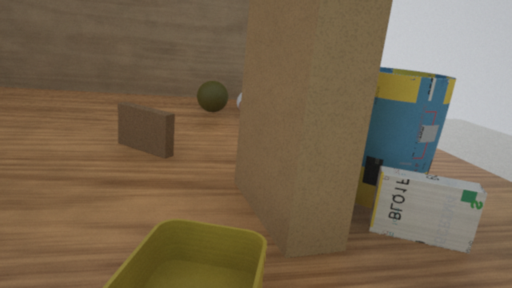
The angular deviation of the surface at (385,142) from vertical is 3 degrees.
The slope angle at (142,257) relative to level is 90 degrees.
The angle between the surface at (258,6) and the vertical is 0 degrees.
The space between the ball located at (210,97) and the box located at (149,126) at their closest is 24.1 cm.
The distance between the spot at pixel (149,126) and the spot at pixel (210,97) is 27.4 cm.
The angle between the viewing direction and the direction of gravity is 73 degrees.
